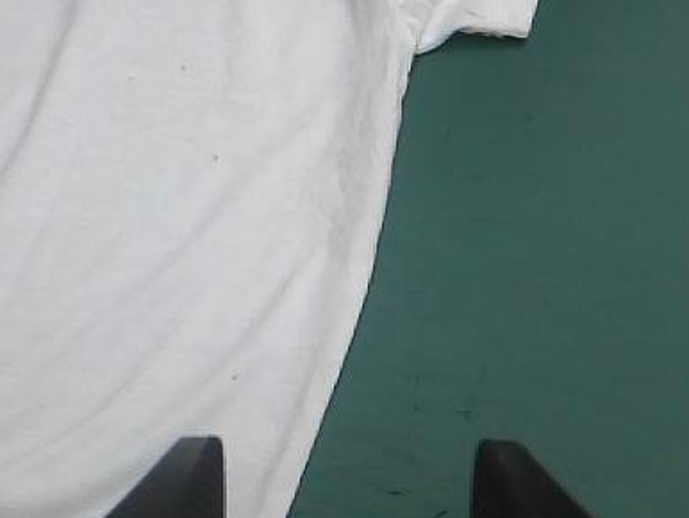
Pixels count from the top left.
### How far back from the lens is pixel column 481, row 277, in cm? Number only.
37.7

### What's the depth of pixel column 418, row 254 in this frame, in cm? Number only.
38.4

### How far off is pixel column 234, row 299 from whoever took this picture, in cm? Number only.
37.9

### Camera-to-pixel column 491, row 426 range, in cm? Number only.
35.3

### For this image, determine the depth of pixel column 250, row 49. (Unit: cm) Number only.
43.1

